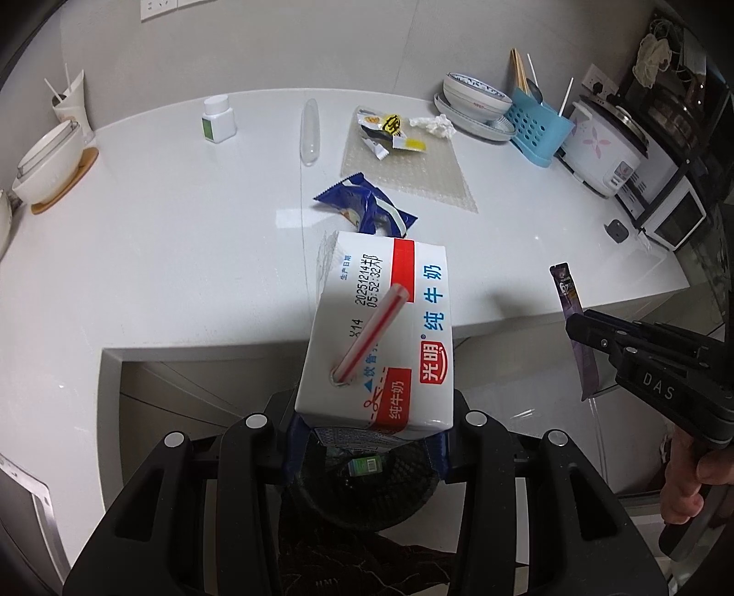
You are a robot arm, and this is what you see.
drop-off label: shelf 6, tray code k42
camera distance: the purple sachet at x=568, y=294 less than the spot at pixel x=588, y=228? Yes or no? Answer: yes
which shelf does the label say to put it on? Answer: the label says shelf 6.
The spot at pixel x=264, y=162 vs the spot at pixel x=334, y=456, which is nearer the lens? Answer: the spot at pixel x=264, y=162
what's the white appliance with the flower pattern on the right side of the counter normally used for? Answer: cooking rice
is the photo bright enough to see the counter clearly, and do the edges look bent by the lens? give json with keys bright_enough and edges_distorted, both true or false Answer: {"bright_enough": true, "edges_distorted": true}
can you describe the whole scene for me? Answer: a black gripper is holding up a carton in front of a white kitchen counter, with a bin below it. the counter has some wrappers, a sheet of bubble wrap, a small white bottle, bowls and a blue utensil holder on it. a hand on the right is holding another black tool near a thin purple packet.
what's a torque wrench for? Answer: it tightens bolts or nuts to a set amount of torque.
